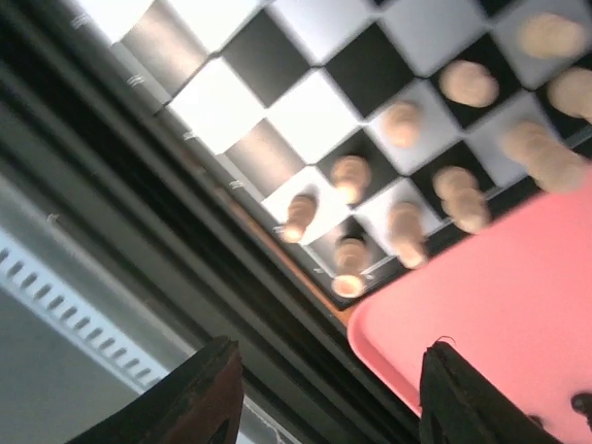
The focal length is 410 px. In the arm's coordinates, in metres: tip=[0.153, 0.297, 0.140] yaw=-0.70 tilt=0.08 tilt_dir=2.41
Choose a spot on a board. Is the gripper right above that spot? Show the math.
Board: pixel (275, 70)
Going straight down, the gripper lands at: (355, 199)
Offset right in the image ≈ -0.037 m
Offset up in the image ≈ 0.054 m
Image right, in the arm's axes = (cos(yaw), sin(yaw)) = (cos(-0.70), sin(-0.70)) = (0.765, -0.644)
Image up, in the arm's axes = (-sin(yaw), cos(yaw)) = (0.644, 0.765)
Move = offset right × image right + offset up × image up = -0.037 × (0.765, -0.644) + 0.054 × (0.644, 0.765) = (0.006, 0.065) m
Target = tip + move = (0.153, 0.297) + (0.006, 0.065) = (0.159, 0.362) m
Distance to move = √(0.006² + 0.065²) = 0.065 m
Lined up (within 0.02 m)? 0.065 ≥ 0.02, so no
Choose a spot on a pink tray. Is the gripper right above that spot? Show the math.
Pink tray: pixel (547, 299)
Going straight down, the gripper lands at: (355, 199)
Offset right in the image ≈ 0.111 m
Offset up in the image ≈ -0.070 m
Image right, in the arm's axes = (cos(yaw), sin(yaw)) = (cos(-0.70), sin(-0.70)) = (0.765, -0.644)
Image up, in the arm's axes = (-sin(yaw), cos(yaw)) = (0.644, 0.765)
Move = offset right × image right + offset up × image up = 0.111 × (0.765, -0.644) + (-0.070) × (0.644, 0.765) = (0.040, -0.125) m
Target = tip + move = (0.153, 0.297) + (0.040, -0.125) = (0.193, 0.172) m
Distance to move = √(0.040² + (-0.125)²) = 0.131 m
Lined up (within 0.02 m)? 0.131 ≥ 0.02, so no
